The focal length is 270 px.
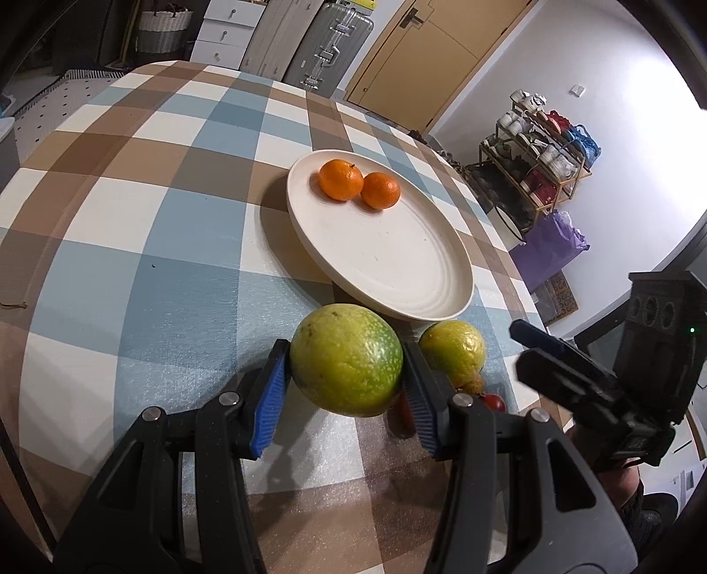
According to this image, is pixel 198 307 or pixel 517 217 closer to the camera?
pixel 198 307

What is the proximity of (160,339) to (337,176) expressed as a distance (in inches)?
8.09

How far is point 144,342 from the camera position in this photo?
119mm

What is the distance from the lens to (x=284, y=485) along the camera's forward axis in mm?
113

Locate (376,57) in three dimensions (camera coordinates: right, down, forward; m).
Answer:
(0.281, -1.994, 1.863)

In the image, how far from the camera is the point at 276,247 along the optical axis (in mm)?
206

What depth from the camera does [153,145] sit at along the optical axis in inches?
7.68

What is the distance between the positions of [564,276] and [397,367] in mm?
1818

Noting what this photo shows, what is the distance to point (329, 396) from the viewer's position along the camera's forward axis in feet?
0.317

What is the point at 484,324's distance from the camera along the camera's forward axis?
0.286 m

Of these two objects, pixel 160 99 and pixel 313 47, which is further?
pixel 313 47

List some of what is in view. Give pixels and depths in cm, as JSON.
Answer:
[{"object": "big green fruit", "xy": [347, 360], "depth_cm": 9.8}, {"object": "plate", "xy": [455, 305], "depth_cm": 24.2}, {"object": "checked tablecloth", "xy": [133, 247], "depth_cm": 14.2}]

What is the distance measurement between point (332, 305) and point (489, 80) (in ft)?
10.240

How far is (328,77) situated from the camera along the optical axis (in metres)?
1.533

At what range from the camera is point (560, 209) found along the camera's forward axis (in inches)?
52.12

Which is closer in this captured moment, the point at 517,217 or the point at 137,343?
the point at 137,343

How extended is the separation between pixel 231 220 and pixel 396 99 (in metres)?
2.757

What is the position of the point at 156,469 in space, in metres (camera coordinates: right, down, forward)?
(-0.047, 0.047, 0.042)
